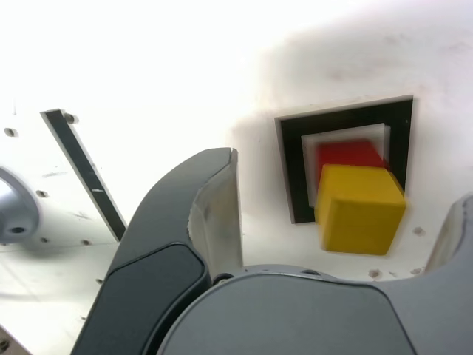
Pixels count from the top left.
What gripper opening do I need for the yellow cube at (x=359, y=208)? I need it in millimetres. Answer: 53
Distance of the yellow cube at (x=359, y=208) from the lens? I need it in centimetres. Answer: 16.0
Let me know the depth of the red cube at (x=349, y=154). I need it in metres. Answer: 0.205
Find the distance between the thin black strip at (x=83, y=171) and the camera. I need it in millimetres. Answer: 267
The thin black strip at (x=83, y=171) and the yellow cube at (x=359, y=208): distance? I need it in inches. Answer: 9.3
